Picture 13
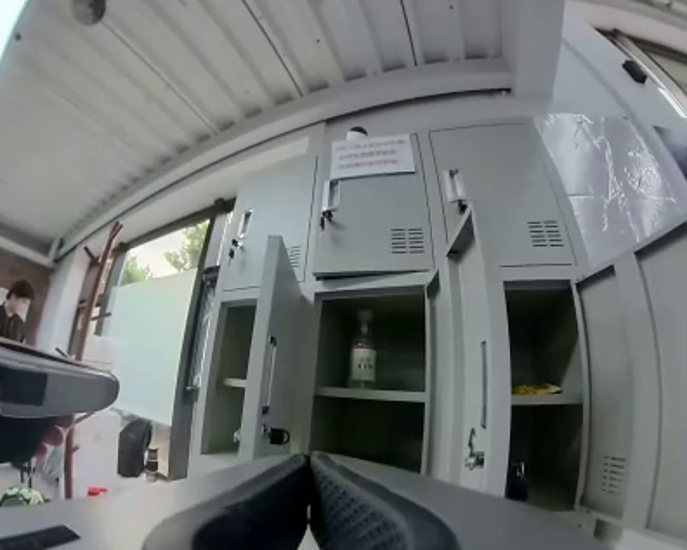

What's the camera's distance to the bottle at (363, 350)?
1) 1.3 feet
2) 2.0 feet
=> 2
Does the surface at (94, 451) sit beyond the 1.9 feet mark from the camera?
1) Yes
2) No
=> 1
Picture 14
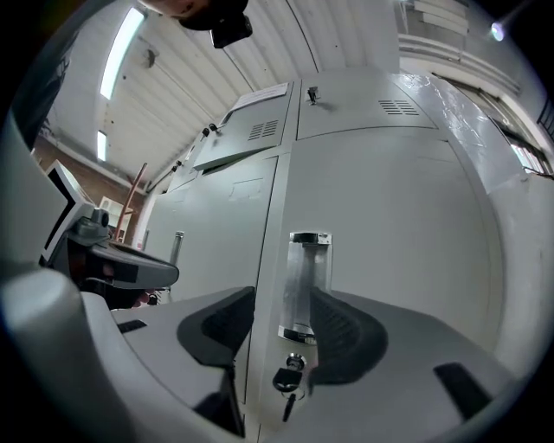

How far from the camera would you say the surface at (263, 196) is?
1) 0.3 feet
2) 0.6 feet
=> 2
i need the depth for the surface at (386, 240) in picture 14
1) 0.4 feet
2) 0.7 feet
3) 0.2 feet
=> 1
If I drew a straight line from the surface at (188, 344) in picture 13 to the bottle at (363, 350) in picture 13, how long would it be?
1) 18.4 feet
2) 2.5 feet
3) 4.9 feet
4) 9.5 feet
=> 3
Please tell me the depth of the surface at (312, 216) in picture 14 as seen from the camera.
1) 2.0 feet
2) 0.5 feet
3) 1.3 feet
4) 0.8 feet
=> 2
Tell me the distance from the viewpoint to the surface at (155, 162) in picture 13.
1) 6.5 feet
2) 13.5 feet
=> 1
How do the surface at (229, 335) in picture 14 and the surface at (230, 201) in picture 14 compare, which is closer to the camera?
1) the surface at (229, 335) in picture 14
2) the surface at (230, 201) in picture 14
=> 1
